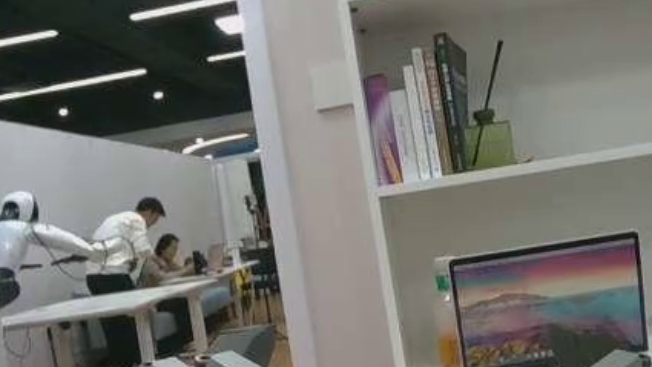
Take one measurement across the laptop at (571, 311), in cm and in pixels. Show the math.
True size ≈ 29.7 cm
Edge pixels: (458, 328), (643, 301)
Size in pixels = √((643 − 458)² + (328 − 301)²) = 187 px
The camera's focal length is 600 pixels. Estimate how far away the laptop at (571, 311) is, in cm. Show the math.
Depth = focal length × true size / size in pixels = 600 × 29.7 / 187 = 95.3 cm
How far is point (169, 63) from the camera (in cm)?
671.8
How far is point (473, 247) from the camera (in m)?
1.265
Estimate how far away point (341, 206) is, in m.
1.307
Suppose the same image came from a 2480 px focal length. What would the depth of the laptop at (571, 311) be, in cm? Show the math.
Depth = focal length × true size / size in pixels = 2480 × 29.7 / 187 = 393.9 cm
